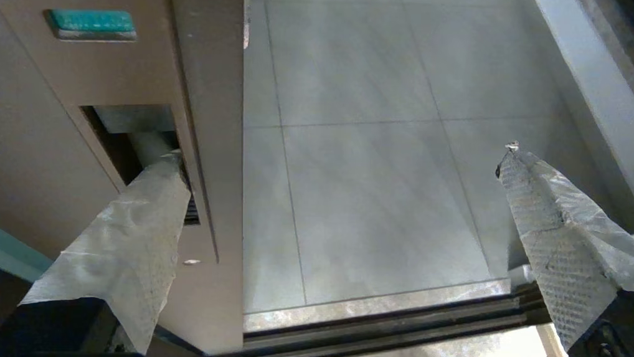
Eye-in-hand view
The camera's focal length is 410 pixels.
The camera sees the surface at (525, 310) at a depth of 1.18 meters.
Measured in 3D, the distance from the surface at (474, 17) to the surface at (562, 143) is 0.64 meters.
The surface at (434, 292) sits 1.21 meters from the camera.
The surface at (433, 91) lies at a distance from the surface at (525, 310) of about 0.80 meters.
